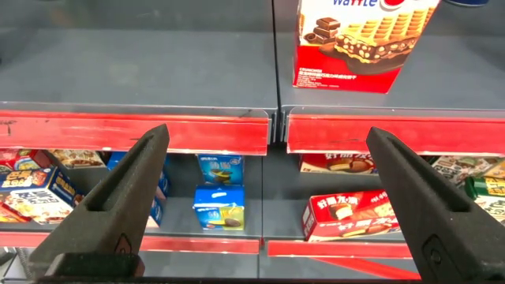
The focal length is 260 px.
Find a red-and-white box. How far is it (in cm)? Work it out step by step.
Location: (358, 35)
Opposite edges: (297, 46), (413, 46)
Size in the image = 413 - 297 = 116 px
Physical size: about 9.7 cm
Depth = focal length * physical size / size in the image = 260 * 9.7 / 116 = 21.7 cm
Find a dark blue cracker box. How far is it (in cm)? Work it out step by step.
Location: (219, 199)
Opposite edges: (193, 207), (244, 207)
Size in the image = 244 - 193 = 51 px
Physical size: about 9.5 cm
Depth = focal length * physical size / size in the image = 260 * 9.5 / 51 = 48.4 cm
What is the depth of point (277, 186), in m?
0.642
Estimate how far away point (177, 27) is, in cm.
34.0
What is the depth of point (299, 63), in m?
0.240
